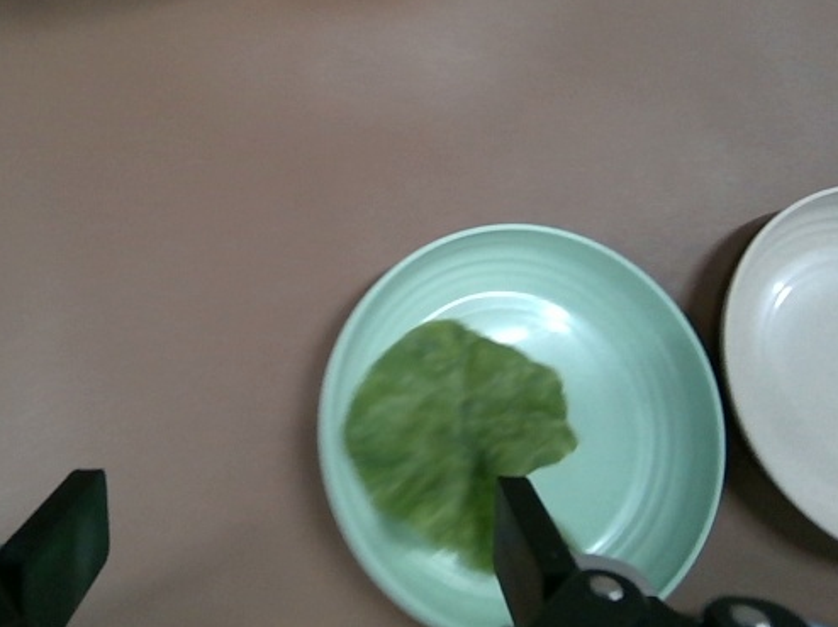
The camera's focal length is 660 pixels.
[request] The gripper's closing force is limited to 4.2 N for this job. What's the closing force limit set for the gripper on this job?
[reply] The closing force limit is 4.2 N.
[request] How much left-right adjustment before the fingers are lined up with the spot @ 813,353 in centimetres?
[reply] right: 27.0
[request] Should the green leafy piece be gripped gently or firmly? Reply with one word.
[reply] Gently
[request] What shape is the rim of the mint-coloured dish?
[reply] Round, like a circle
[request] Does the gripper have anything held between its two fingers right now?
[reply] No, the fingers are wide open and nothing is clamped between them.
